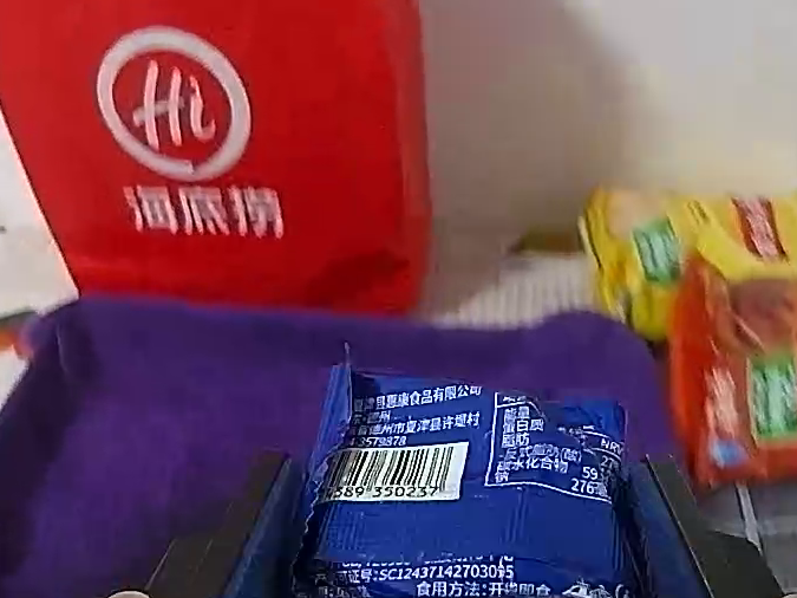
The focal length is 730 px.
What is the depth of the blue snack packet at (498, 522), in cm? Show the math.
Real span: about 4.7 cm
Opposite edges: (305, 500), (625, 538)
Apparent span = sqrt((625 - 305)^2 + (538 - 500)^2) = 322 px
Depth = focal length * real span / apparent span = 730 * 4.7 / 322 = 10.7 cm
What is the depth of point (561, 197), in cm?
50.1
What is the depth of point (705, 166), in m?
0.484
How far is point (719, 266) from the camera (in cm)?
39.3
